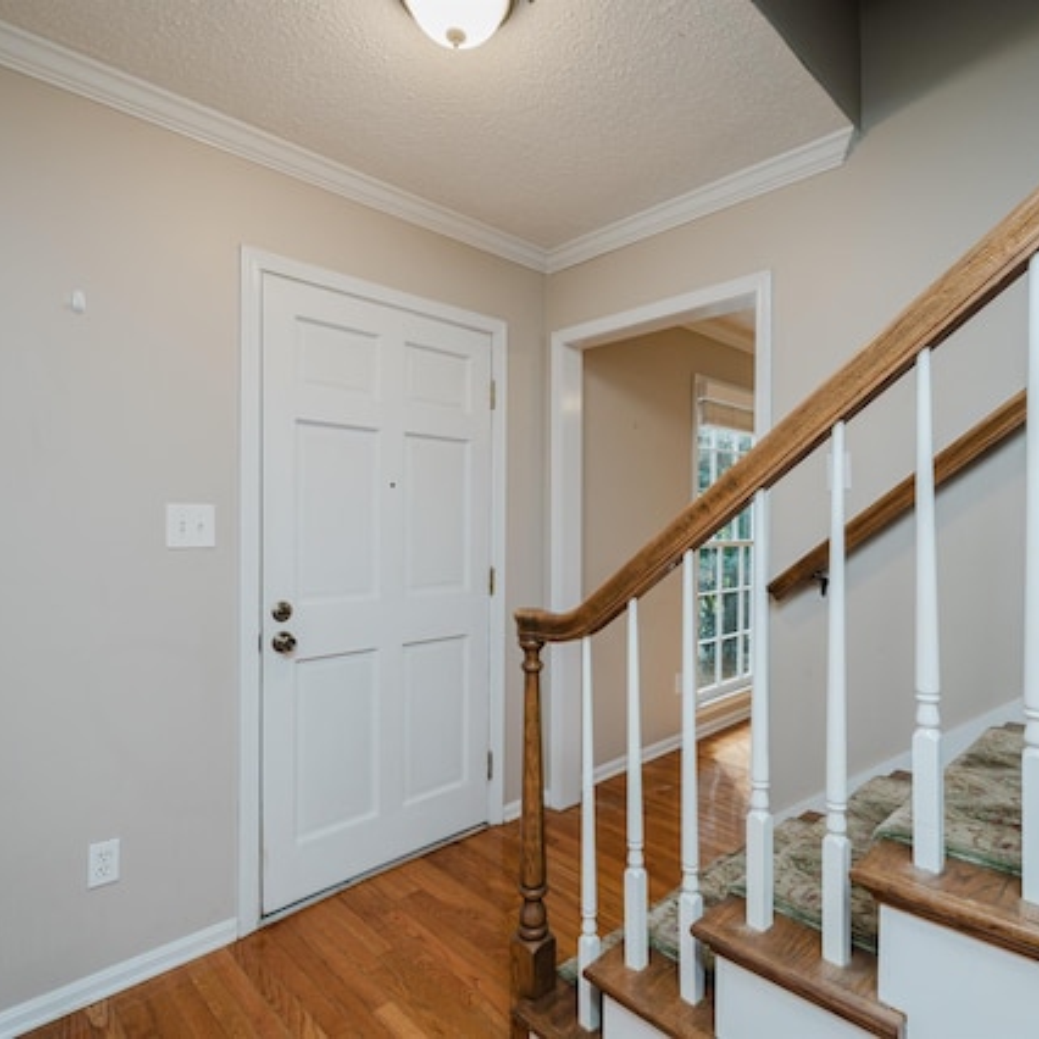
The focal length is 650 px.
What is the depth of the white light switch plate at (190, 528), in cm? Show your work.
Opposite edges: (165, 526), (215, 526)
Actual span ≈ 14.3 cm
Span in pixels = 215 − 165 = 50 px
Distance = focal length × actual span / span in pixels = 650 × 14.3 / 50 = 185.9 cm
